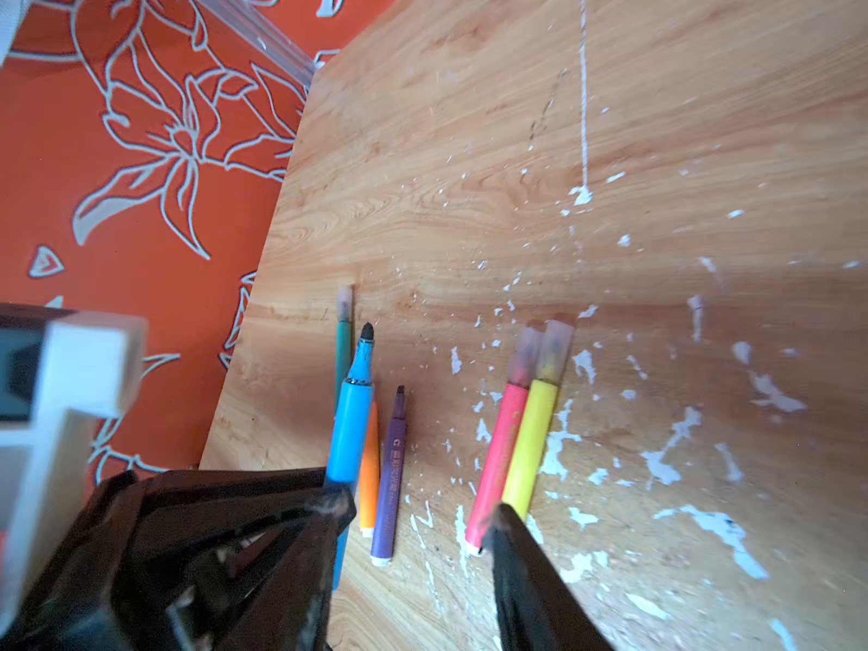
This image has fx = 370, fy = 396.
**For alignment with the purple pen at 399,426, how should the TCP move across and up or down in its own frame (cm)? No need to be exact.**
1 cm to the left, then 12 cm down.

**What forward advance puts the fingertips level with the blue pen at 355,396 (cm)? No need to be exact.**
About 7 cm.

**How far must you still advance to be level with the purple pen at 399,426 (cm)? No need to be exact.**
About 16 cm.

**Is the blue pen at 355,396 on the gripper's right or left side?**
Left.

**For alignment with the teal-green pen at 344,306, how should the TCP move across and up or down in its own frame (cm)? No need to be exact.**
7 cm to the left, then 8 cm down.

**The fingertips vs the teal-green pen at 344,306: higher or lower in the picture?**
Lower.

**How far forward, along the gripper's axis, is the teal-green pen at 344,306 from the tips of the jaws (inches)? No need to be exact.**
About 12 in.

